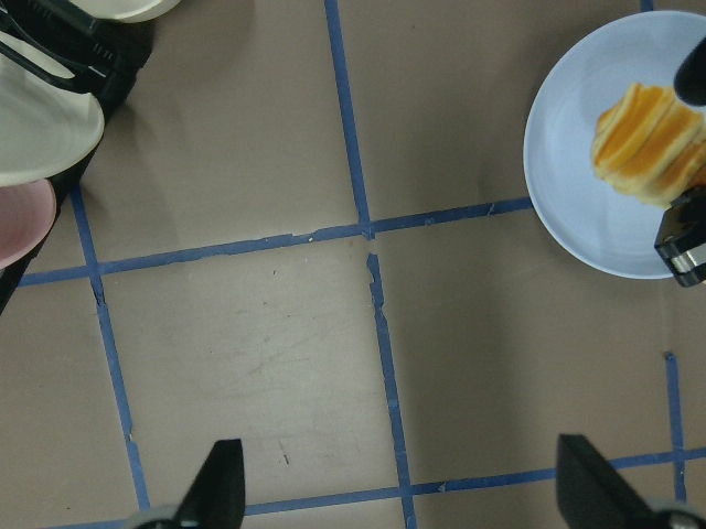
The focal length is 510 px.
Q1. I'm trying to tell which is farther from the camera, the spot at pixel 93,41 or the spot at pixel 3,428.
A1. spot at pixel 3,428

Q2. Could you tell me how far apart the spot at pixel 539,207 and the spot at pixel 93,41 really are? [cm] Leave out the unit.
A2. 36.9

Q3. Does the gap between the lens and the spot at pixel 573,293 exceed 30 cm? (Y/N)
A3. Y.

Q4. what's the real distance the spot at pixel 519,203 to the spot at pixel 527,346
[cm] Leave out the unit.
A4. 12.3

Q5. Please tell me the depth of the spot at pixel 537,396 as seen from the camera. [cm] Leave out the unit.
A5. 44.5

